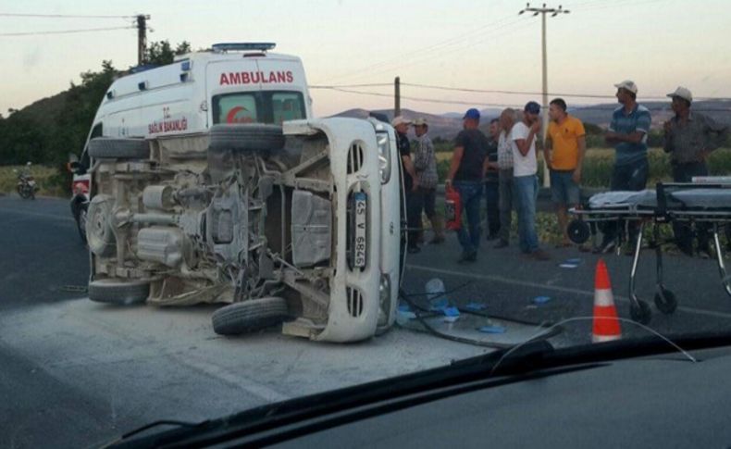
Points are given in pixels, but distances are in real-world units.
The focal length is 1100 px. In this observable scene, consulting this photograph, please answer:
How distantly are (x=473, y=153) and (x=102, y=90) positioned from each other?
1160 inches

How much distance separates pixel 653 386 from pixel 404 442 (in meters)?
0.52

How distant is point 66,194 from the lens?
4384 centimetres

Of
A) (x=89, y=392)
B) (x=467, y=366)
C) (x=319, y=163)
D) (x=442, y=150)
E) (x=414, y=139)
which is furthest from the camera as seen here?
(x=442, y=150)

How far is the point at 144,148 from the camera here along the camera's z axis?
1081 cm

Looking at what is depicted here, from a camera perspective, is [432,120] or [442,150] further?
[442,150]

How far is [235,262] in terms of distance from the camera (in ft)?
30.9

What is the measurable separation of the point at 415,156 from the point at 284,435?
1344 centimetres

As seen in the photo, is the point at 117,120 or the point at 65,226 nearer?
the point at 117,120

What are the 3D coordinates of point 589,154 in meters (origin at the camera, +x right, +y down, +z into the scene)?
(8.93, -2.80, 43.75)

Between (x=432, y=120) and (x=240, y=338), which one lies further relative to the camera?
(x=432, y=120)

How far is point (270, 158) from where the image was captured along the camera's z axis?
9.31 meters

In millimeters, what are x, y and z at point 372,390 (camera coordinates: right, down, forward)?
(17, 395, 2619)

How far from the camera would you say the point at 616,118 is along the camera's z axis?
12.8 metres

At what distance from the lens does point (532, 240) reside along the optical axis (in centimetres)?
1328

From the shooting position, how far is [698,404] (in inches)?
77.7

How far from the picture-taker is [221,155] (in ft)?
30.8

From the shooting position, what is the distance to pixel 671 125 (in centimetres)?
1263

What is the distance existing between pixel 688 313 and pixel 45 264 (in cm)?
952

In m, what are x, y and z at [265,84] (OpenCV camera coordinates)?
(-1.39, -1.94, 15.23)

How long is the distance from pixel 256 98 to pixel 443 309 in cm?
611

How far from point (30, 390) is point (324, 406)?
18.4ft

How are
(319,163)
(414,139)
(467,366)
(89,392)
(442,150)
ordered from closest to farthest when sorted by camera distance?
(467,366) < (89,392) < (319,163) < (414,139) < (442,150)
